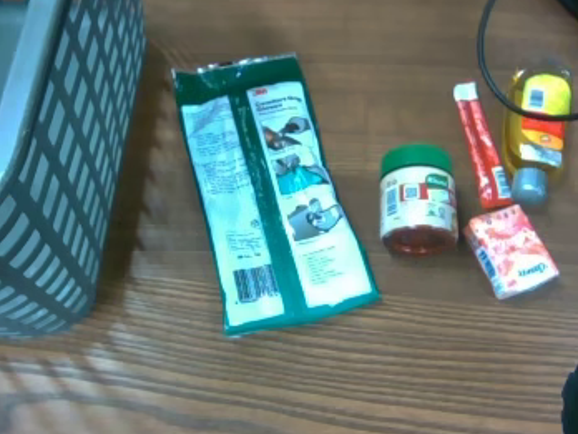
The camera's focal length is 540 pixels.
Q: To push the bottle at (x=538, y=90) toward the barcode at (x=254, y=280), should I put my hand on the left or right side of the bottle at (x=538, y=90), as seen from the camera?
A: Right.
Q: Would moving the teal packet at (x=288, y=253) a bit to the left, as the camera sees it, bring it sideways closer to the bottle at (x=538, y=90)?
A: No.
